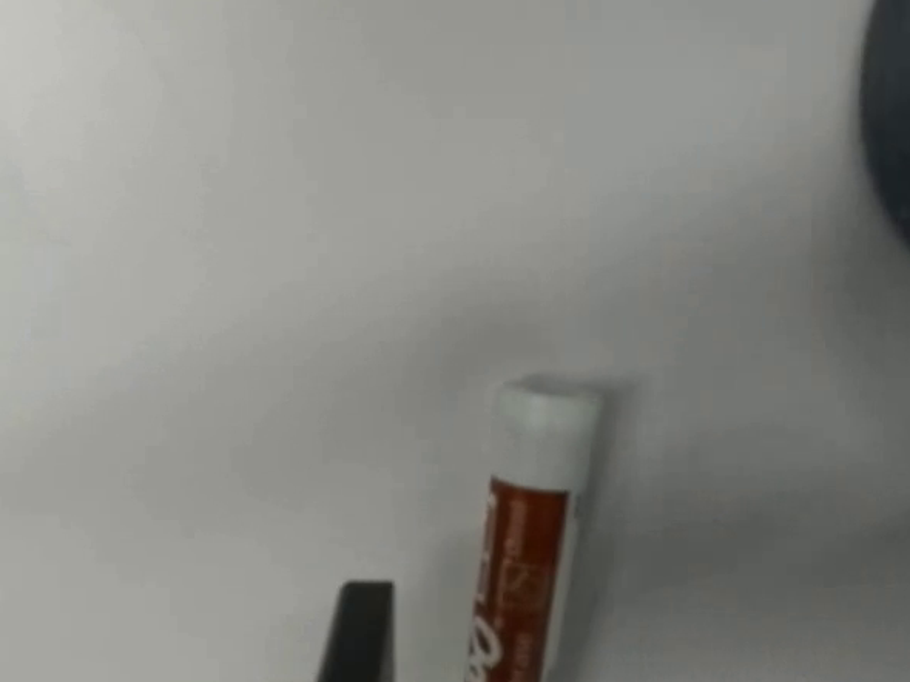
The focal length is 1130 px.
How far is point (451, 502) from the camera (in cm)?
22.2
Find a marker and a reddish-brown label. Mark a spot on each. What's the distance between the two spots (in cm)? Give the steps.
Marker: pixel (546, 411), depth ≈ 20.6 cm
Reddish-brown label: pixel (526, 511), depth ≈ 20.5 cm
Offset across the image ≈ 1.9 cm
Depth offset = 20.6 − 20.5 = 0.1 cm
Straight-line distance = √(offset across the image² + depth offset²) = √(1.9² + 0.1²) = 1.9 cm
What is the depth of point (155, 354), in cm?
20.9
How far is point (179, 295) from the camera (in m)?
0.207
